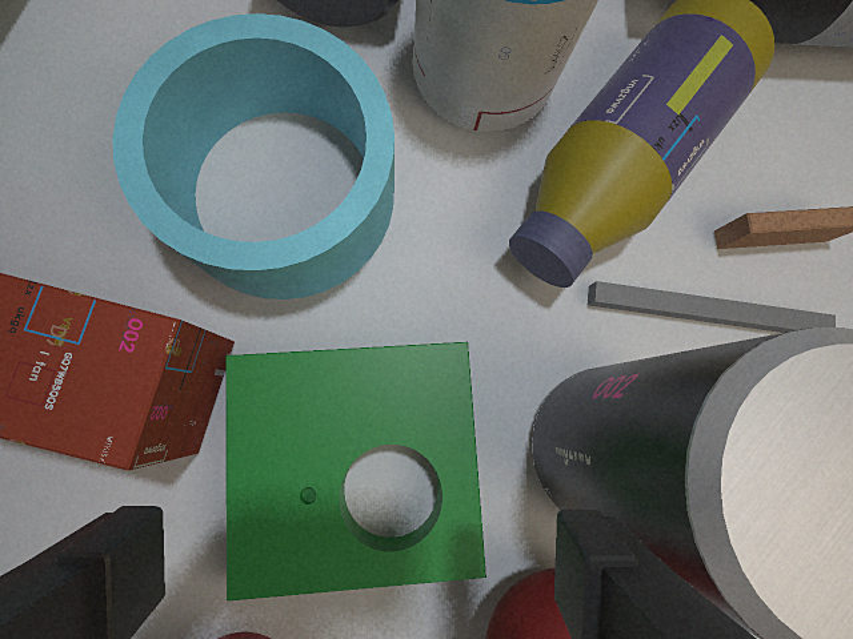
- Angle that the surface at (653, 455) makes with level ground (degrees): 90
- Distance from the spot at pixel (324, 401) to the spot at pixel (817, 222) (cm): 21.3
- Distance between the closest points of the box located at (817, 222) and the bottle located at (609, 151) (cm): 2.9
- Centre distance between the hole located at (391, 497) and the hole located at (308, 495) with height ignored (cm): 3.0
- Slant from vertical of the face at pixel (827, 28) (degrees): 4
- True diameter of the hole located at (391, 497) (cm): 3.8
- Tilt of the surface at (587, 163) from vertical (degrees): 54
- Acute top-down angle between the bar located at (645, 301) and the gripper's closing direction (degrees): 7
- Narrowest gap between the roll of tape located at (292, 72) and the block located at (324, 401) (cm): 2.5
